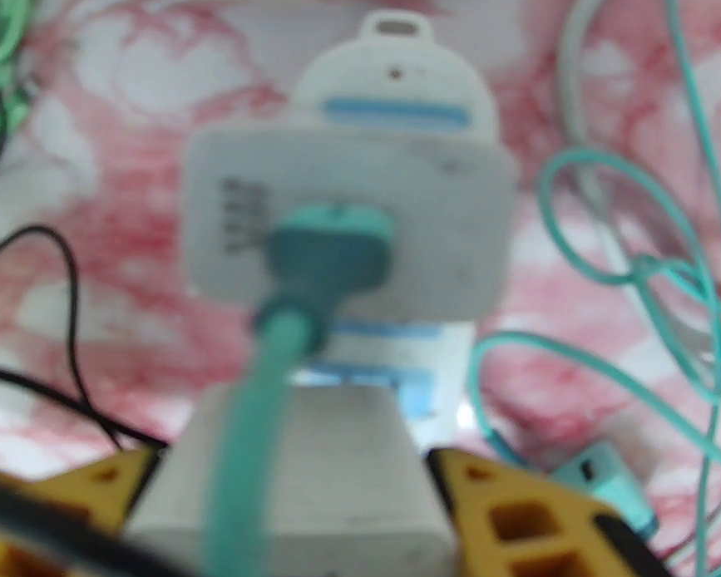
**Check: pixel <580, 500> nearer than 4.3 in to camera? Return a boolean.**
True

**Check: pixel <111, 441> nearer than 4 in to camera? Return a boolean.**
False

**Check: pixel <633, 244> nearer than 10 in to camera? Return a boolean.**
True

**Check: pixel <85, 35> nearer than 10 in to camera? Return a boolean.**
True

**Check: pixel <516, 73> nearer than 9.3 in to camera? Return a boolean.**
True

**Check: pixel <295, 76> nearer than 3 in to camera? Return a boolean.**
False

